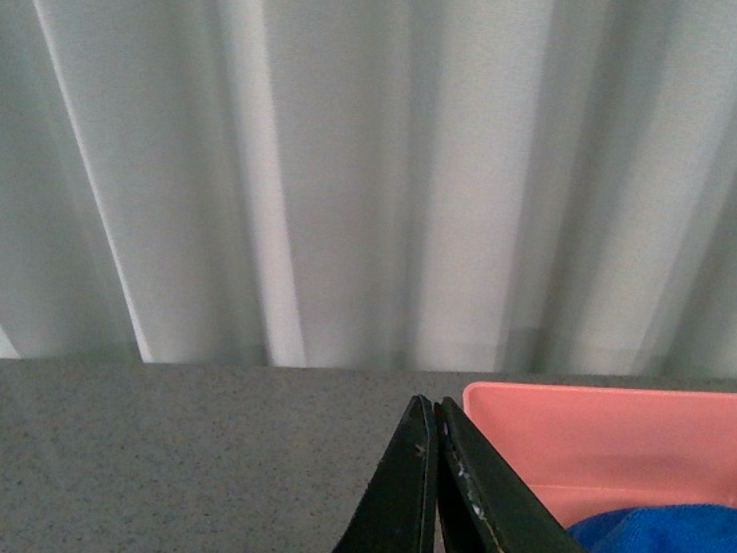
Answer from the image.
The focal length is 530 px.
The spot at (73,227) is at a depth of 55 cm.
The distance of the spot at (283,333) from the spot at (136,0) is about 32 cm.
From the viewpoint of this photo, the spot at (136,0) is 40 cm away.
The distance of the spot at (356,151) from the spot at (395,100) is about 5 cm.
Between the spot at (232,60) and the spot at (283,333), the one that comes first in depth is the spot at (232,60).
Relative to the spot at (395,100), the spot at (72,180) is further back by 8 cm.
